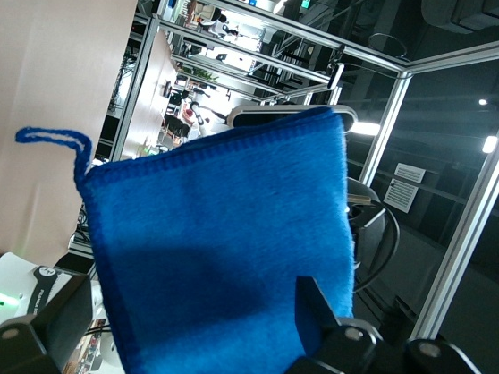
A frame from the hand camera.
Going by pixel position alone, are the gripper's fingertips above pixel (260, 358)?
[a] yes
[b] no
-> a
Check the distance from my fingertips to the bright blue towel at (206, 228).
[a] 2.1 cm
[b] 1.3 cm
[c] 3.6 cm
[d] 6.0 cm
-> c
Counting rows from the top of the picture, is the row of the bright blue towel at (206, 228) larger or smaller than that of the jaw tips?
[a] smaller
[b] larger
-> a
